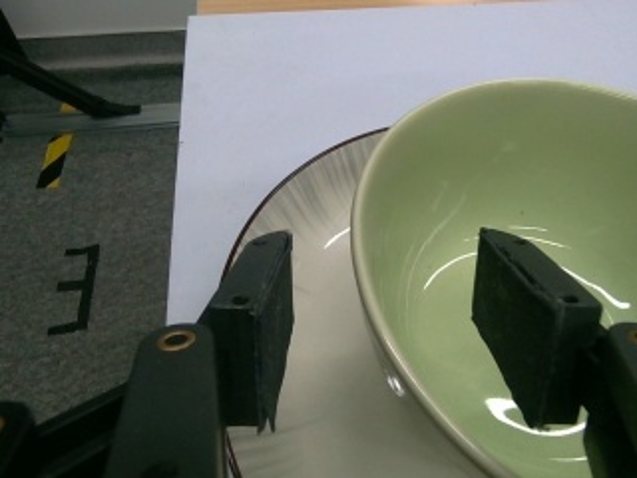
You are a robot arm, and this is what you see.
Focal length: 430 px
### Find out if the plate at <317, 247> is farther than 30 cm from the camera
A: No B: Yes
A

### depth of the point at <44, 343>
A: 83.4 cm B: 142.2 cm C: 48.9 cm
A

### the point at <174, 96> further than 300 cm from cam
A: No B: Yes
A

### Tell me whether the point at <616, 38> is closer to the camera than the point at <353, 357>.
A: No B: Yes
A

### What's the as-the-crow-flies distance from the plate at <317, 247> to the point at <353, 357>?
A: 8.4 cm B: 4.4 cm
B

### Check if the point at <66, 212> is closer to camera than the point at <574, 74>.
A: Yes B: No
B

### Quick check: how far is the point at <574, 74> from the point at <261, 180>?
A: 20.6 cm B: 13.5 cm C: 8.9 cm
A

